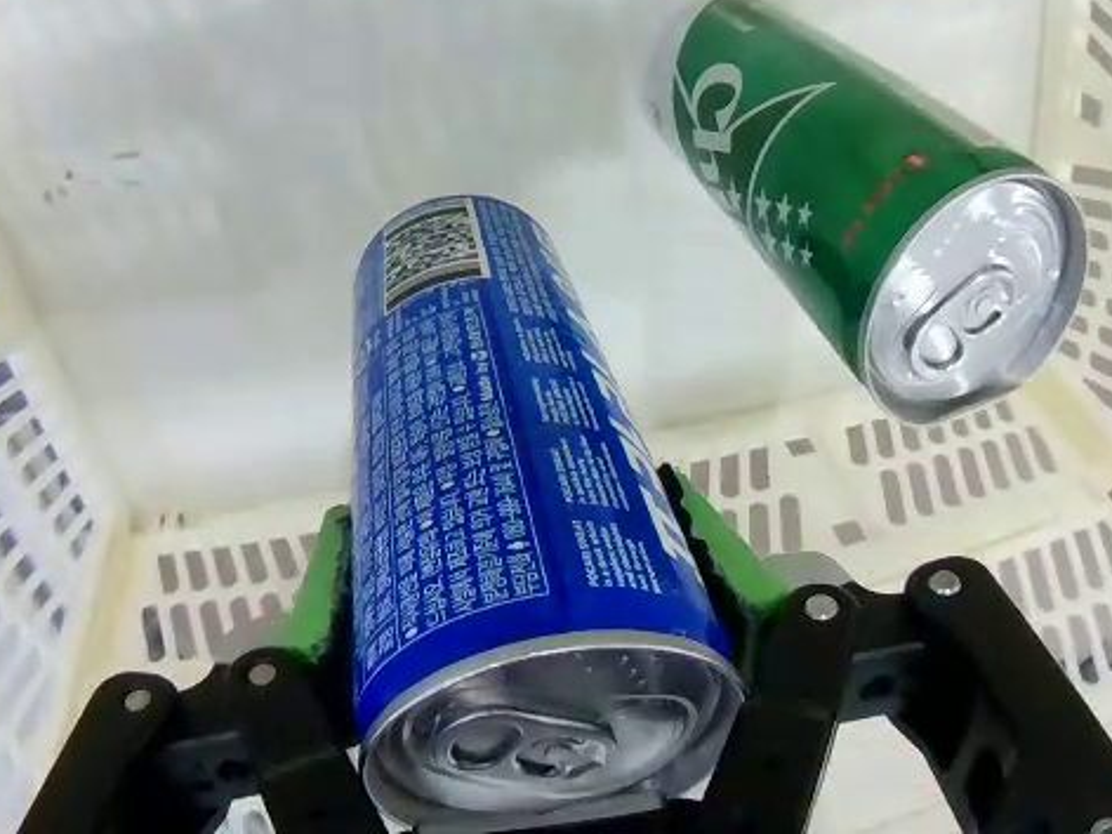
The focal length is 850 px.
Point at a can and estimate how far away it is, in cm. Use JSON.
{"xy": [545, 670], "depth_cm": 9.1}
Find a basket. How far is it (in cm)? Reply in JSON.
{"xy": [100, 20], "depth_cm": 21.3}
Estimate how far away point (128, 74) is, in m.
0.222
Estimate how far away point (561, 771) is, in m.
0.101
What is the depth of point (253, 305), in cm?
26.7
